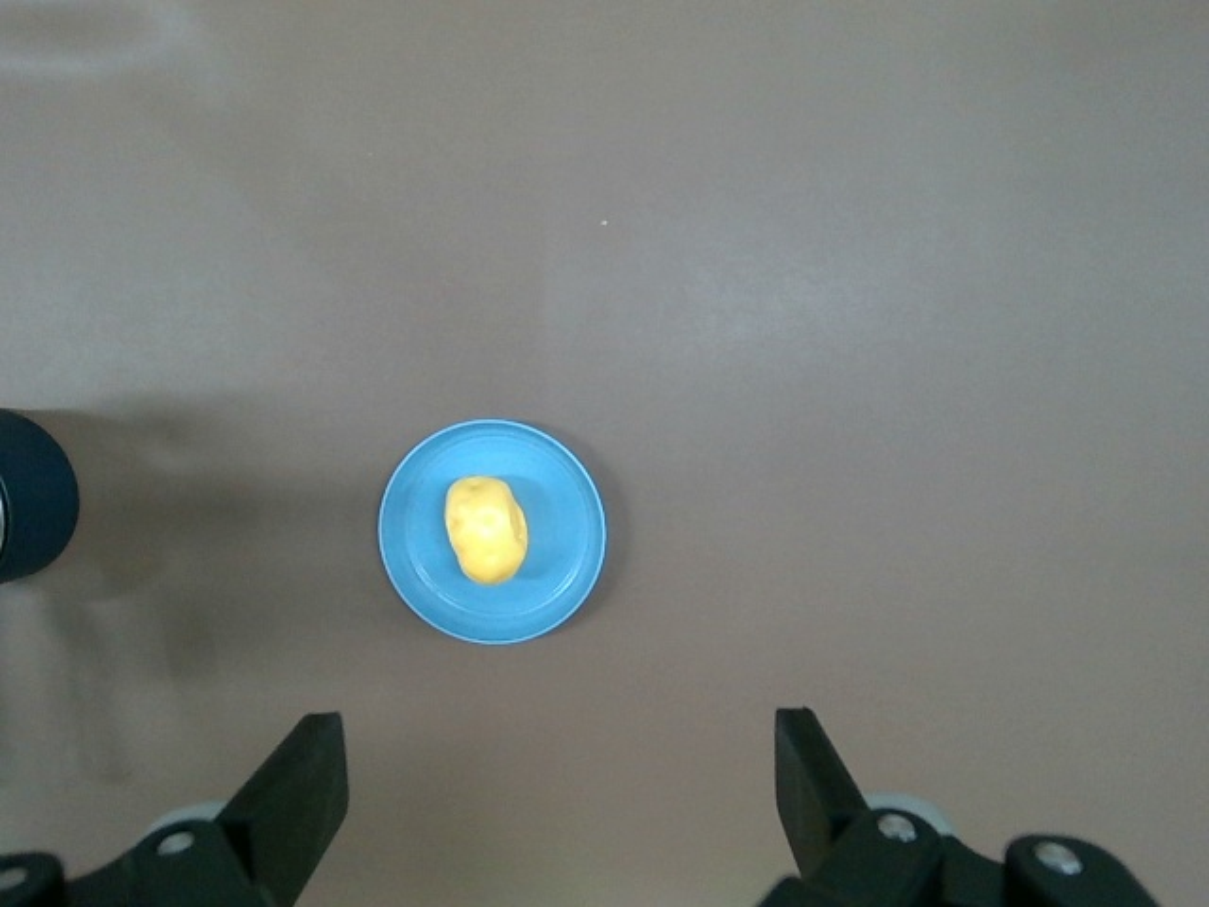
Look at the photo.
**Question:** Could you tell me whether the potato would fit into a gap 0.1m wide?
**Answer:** Yes

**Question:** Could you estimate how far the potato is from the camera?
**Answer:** Close to 0.598m.

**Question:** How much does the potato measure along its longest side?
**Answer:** Estimated 0.092m.

